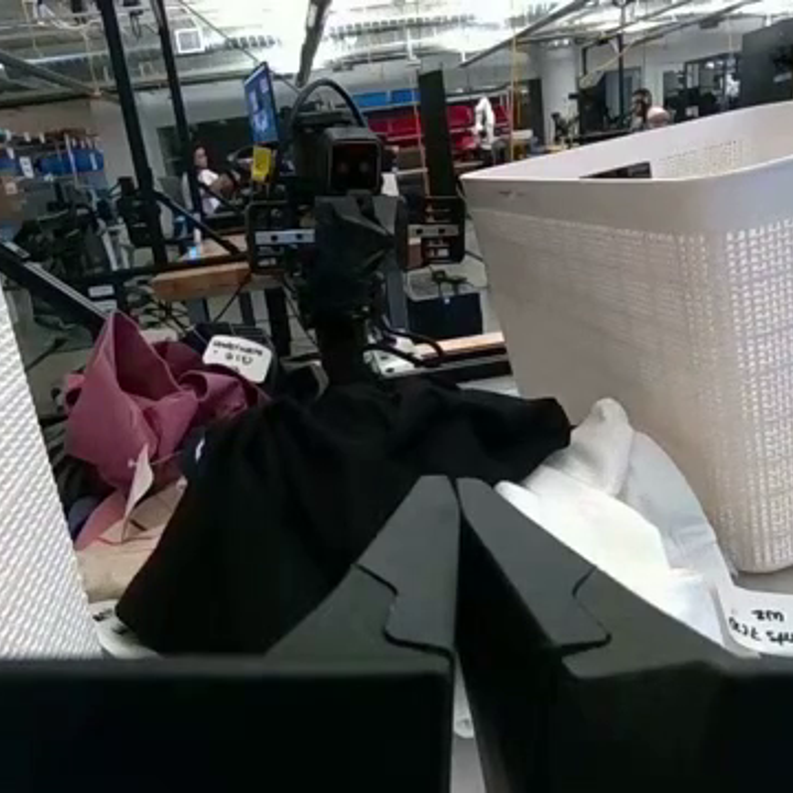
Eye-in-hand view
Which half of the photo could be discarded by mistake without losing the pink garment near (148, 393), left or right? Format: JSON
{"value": "right"}
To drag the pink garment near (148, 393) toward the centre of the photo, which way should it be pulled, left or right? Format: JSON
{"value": "right"}
